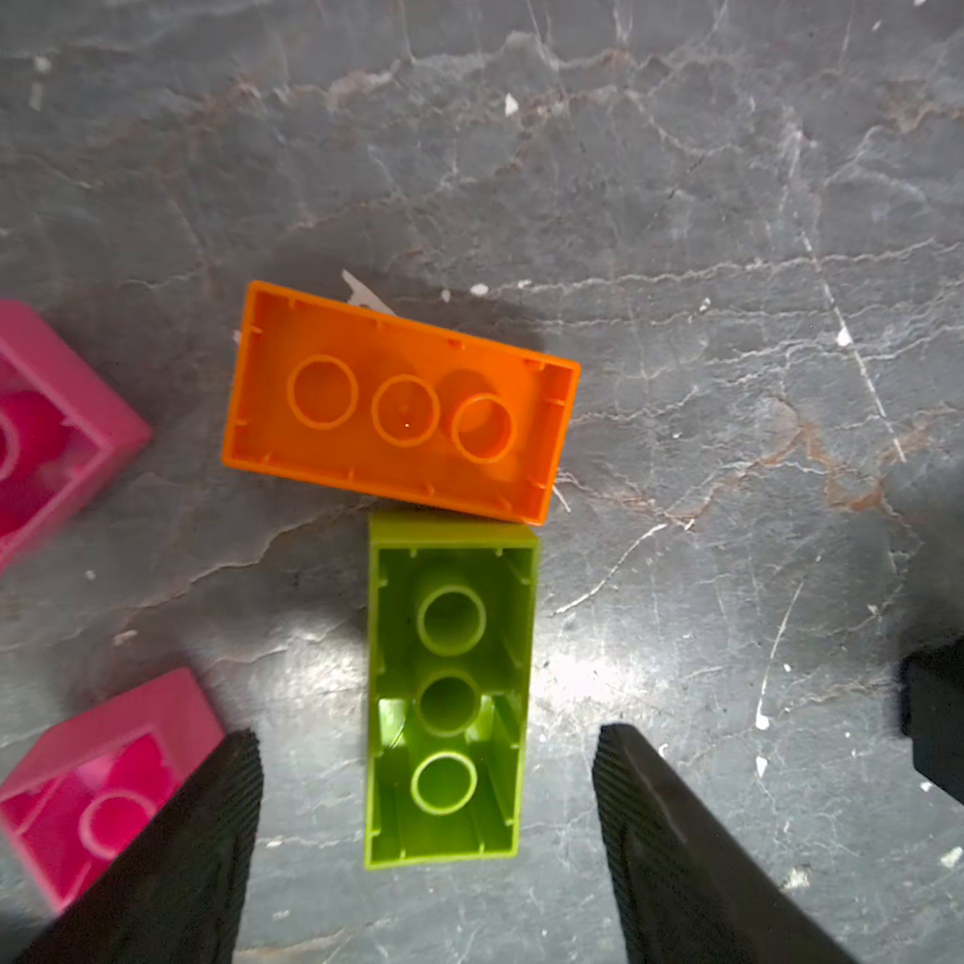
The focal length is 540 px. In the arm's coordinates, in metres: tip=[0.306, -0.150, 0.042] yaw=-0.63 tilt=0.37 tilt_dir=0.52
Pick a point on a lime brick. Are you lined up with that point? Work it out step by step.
Lime brick: at (445, 692)
Spot straight below the gripper: (422, 729)
Error right in the picture ≈ 0.006 m
Error up in the picture ≈ 0.006 m
Picture right, in the arm's axes = (cos(yaw), sin(yaw)) = (cos(-0.63), sin(-0.63)) = (0.808, -0.589)
Picture up, in the arm's axes = (-sin(yaw), cos(yaw)) = (0.589, 0.808)
Move = error right * picture right + error up * picture up = 0.006 * (0.808, -0.589) + 0.006 * (0.589, 0.808) = (0.008, 0.001) m
Goal = tip + move = (0.306, -0.150) + (0.008, 0.001) = (0.314, -0.149) m
Distance to move = sqrt(0.008^2 + 0.001^2) = 0.008 m
Lined up (within 0.02 m)? 0.008 < 0.02, so yes
